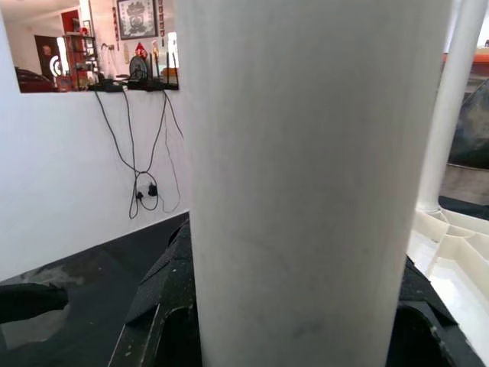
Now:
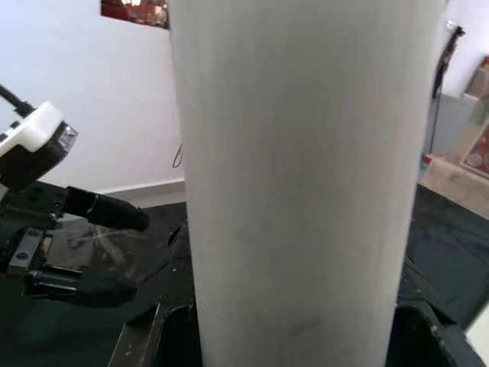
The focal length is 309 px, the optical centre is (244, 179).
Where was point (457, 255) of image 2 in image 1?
hidden
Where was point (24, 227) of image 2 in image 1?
out of view
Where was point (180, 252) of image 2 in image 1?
on the gripper
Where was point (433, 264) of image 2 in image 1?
hidden
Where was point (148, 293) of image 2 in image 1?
on the gripper
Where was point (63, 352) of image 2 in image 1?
out of view
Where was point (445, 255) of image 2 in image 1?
hidden
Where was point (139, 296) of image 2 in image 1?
on the gripper
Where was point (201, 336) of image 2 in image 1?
on the gripper
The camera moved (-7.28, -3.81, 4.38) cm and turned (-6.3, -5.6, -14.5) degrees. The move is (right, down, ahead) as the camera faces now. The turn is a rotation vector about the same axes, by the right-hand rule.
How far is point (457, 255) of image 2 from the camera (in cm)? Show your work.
Match in image 1: hidden, so can't triangulate
Depth by eye: about 45.5 cm
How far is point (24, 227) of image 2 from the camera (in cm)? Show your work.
Match in image 1: out of view, so can't triangulate
Depth by eye: about 19.3 cm
